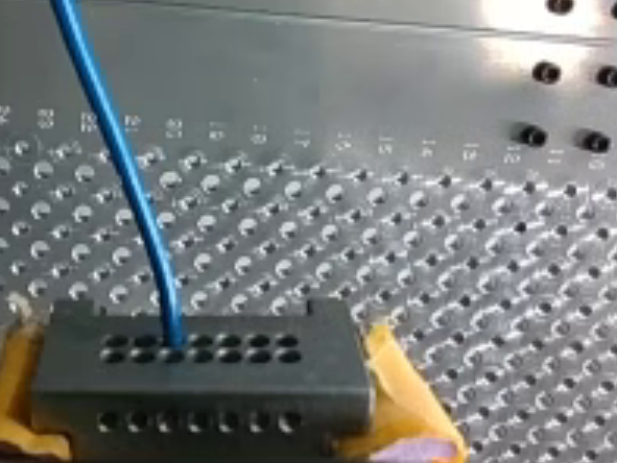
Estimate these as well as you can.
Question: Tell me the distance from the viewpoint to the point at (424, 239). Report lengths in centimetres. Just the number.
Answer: 47

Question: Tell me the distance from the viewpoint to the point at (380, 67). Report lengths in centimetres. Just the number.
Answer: 44

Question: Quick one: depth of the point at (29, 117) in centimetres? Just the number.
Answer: 42

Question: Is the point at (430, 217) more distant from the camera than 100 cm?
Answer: Nope

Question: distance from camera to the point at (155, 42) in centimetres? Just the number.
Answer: 42

